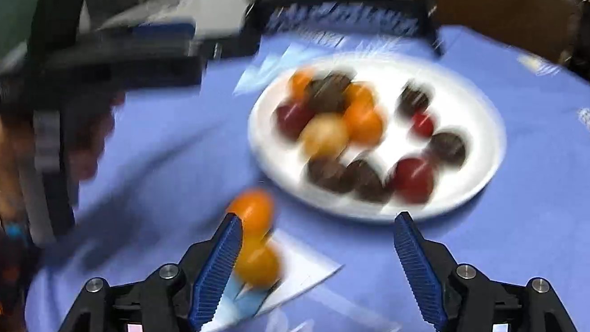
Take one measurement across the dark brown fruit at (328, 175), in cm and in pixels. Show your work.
Actual span ≈ 2.6 cm
Edges: (324, 189), (334, 159)
Apparent span = √((334 - 324)² + (189 - 159)²) = 32 px
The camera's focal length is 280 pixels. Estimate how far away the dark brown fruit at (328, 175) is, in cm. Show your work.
Distance = focal length · actual span / apparent span = 280 · 2.6 / 32 = 22.8 cm
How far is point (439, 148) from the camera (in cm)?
23.5
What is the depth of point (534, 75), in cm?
39.3
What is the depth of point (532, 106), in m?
0.315
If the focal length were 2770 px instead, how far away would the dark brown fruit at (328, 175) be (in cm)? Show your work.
Distance = focal length · actual span / apparent span = 2770 · 2.6 / 32 = 225.1 cm
